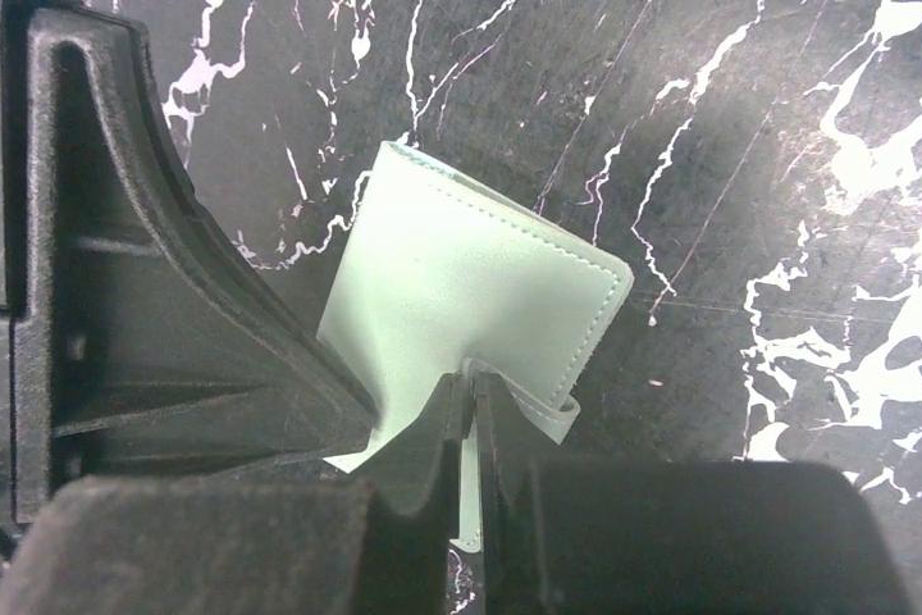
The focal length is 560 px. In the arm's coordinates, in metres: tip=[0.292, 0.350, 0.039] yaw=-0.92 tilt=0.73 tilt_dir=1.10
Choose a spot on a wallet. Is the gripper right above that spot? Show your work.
Wallet: at (473, 291)
Where the gripper would land: (499, 360)
Error right in the picture ≈ -0.001 m
Error up in the picture ≈ 0.025 m
Picture right, in the arm's axes = (cos(yaw), sin(yaw)) = (cos(-0.92), sin(-0.92)) = (0.606, -0.796)
Picture up, in the arm's axes = (-sin(yaw), cos(yaw)) = (0.796, 0.606)
Move = error right × picture right + error up × picture up = -0.001 × (0.606, -0.796) + 0.025 × (0.796, 0.606) = (0.019, 0.016) m
Goal = tip + move = (0.292, 0.350) + (0.019, 0.016) = (0.311, 0.366) m
Length of the move = √(0.019² + 0.016²) = 0.025 m
Lined up (within 0.02 m)? 0.025 ≥ 0.02, so no
